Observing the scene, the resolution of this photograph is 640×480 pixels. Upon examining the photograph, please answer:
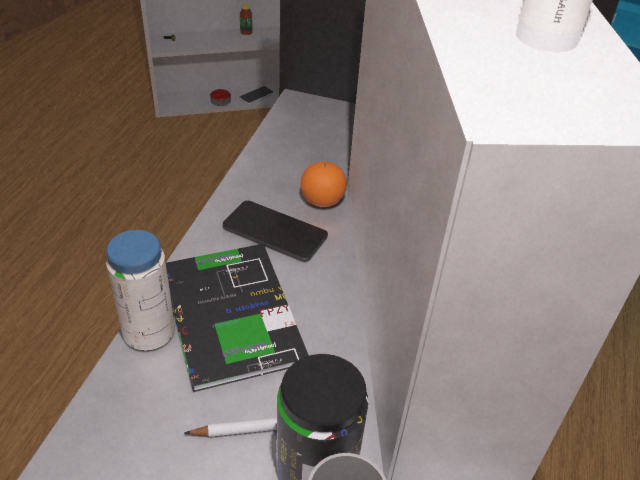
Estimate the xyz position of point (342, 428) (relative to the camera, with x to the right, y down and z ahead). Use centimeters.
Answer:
(2.1, 17.5, 63.7)

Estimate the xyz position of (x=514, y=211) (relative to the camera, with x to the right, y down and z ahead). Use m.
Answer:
(0.134, -0.020, 0.473)

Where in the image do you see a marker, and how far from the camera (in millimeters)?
[236, 427], 776 millimeters

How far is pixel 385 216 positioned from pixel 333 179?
0.307 m

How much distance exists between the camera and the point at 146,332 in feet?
2.735

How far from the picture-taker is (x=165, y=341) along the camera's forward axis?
863 millimetres

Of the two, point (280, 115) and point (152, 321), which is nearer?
point (152, 321)

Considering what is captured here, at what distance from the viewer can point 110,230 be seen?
229.3 cm

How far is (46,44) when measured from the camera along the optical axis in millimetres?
3189

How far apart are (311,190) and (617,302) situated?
0.571m

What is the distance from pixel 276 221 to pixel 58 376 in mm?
1117

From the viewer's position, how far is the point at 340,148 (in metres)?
1.201

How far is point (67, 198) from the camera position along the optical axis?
2.402 metres

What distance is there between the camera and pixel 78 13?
135.15 inches

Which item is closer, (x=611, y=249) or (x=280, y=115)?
(x=611, y=249)

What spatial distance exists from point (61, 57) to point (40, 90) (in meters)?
0.286

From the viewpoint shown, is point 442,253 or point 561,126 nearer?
point 561,126

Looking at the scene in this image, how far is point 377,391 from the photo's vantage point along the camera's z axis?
800mm

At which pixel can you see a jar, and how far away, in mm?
(140, 289), 782 mm
